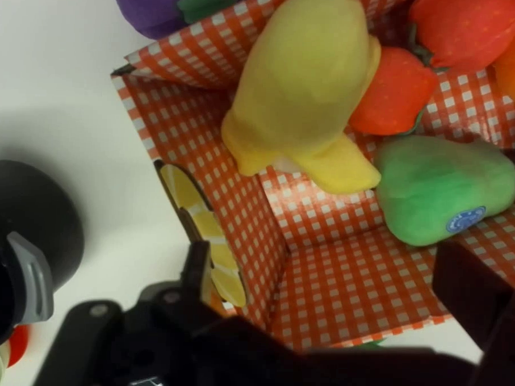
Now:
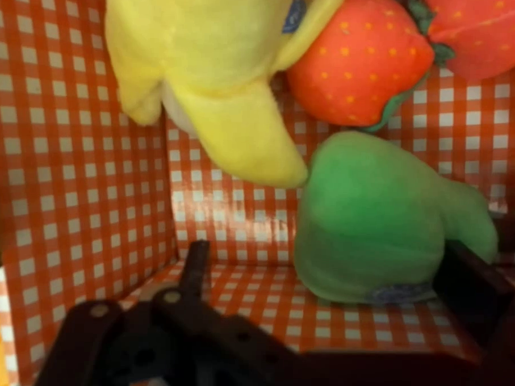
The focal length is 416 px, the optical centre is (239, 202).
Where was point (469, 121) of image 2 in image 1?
[465, 99]
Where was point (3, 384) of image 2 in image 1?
hidden
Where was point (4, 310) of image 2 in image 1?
hidden
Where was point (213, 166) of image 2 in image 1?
[298, 182]
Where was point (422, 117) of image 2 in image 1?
[433, 105]
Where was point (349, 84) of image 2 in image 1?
[392, 113]
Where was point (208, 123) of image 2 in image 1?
[319, 172]
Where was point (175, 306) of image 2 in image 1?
on the gripper
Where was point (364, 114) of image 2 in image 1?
[404, 126]
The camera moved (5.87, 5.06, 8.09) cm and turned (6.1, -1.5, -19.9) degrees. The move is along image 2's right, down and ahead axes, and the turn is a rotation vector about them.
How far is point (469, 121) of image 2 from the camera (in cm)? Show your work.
Same point in image 1: (465, 99)
Lens distortion: small
Corrected for the turn = (465, 99) rotated by (-6.1, 1.5, 19.9) degrees = (491, 227)
Parallax in y = 227 - 121 = 106 px
Pixels from centre = 227 - 202 = 25 px
Depth = (focal length × move down - pixels from centre × move ahead) / parallax = (416 × 5.06 - 25 × 8.09) / 106 = (2104.96 - 202.25) / 106 = 1902.71 / 106 = 18.0 cm
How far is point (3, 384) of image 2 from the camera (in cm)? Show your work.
Same point in image 1: hidden, so can't triangulate
Estimated depth ≈ 17.1 cm
